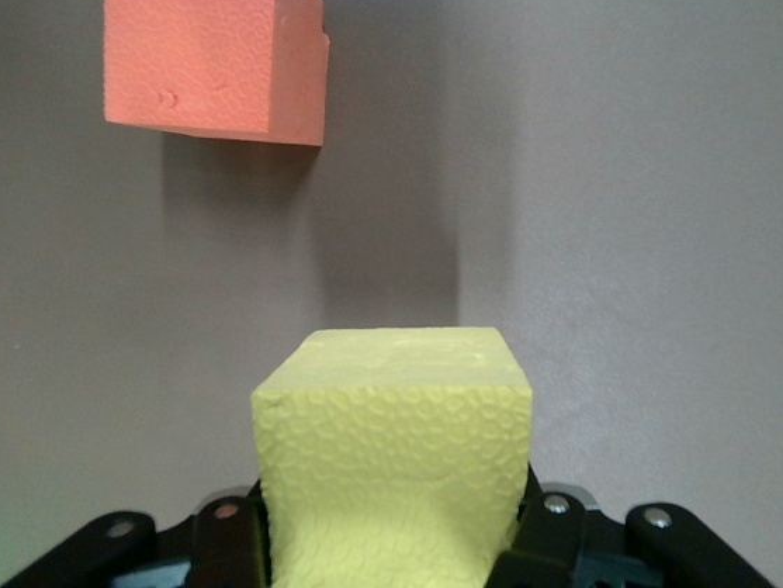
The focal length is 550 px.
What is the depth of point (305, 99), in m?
0.214
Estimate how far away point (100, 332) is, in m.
0.259
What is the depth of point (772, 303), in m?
0.237
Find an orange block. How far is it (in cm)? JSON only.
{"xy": [217, 42], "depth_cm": 17.6}
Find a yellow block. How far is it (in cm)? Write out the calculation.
Pixel: (391, 429)
Opposite edges: (259, 457), (527, 457)
Size in pixels = 527 - 259 = 268 px
Actual size: about 5.4 cm
Distance from the camera = focal length * actual size / size in pixels = 550 * 5.4 / 268 = 11.1 cm
